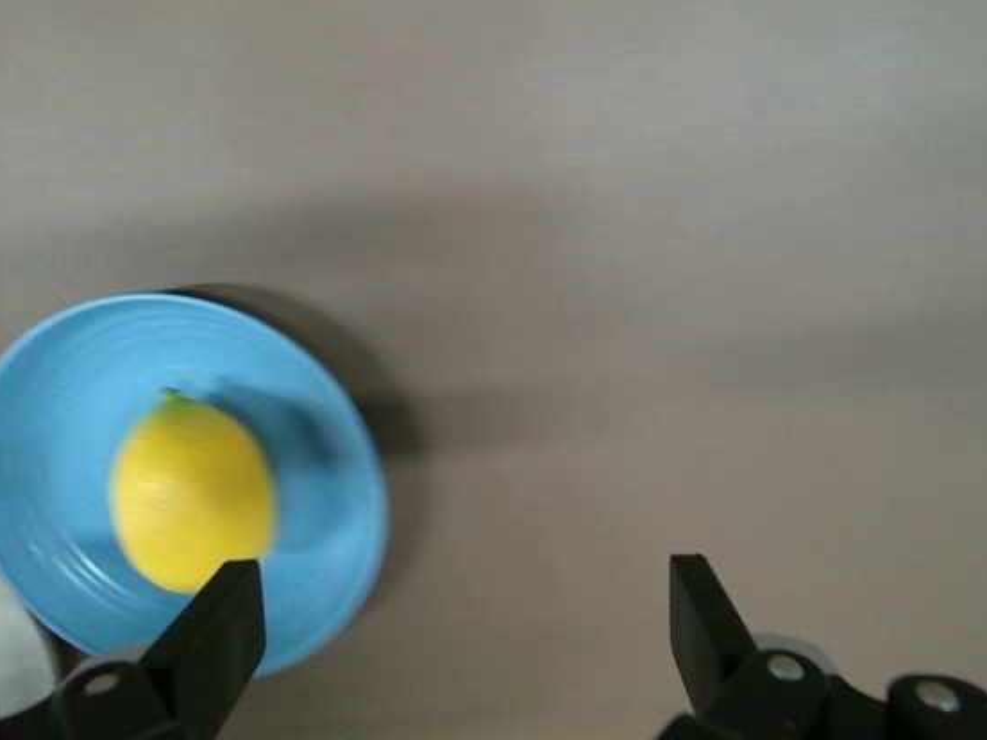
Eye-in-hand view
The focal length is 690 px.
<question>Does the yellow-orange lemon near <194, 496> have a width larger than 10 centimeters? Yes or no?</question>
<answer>No.</answer>
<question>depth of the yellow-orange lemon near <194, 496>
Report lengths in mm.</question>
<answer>287</answer>
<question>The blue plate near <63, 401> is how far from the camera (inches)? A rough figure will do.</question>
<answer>13</answer>
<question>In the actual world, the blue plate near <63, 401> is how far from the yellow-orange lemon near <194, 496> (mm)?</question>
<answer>100</answer>
